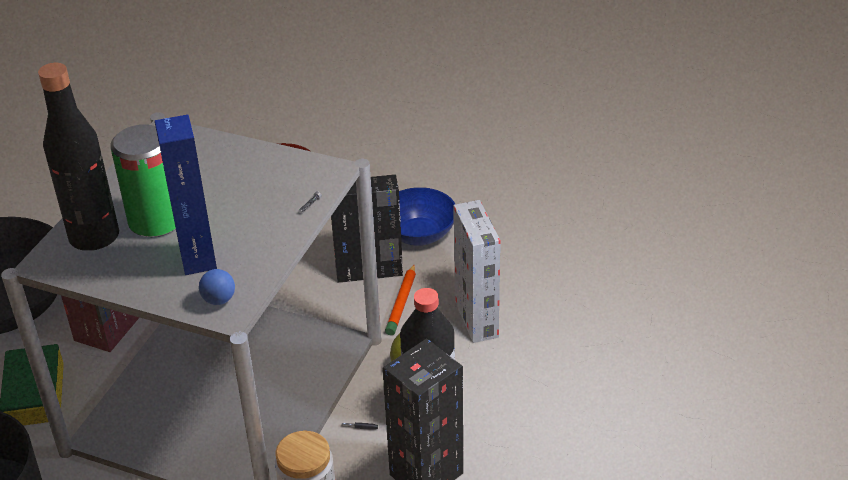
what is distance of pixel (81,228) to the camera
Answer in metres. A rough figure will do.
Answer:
1.5 meters
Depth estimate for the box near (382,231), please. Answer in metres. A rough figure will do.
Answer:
1.9 meters
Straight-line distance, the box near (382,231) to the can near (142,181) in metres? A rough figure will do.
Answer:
0.5 meters
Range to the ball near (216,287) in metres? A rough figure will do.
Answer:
1.4 meters
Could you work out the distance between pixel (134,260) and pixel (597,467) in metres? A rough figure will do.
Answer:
0.6 meters
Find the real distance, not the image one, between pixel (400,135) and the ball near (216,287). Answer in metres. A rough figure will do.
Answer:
0.8 meters
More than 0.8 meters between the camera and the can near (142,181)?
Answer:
Yes
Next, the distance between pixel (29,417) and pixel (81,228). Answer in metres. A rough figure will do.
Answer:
0.4 meters
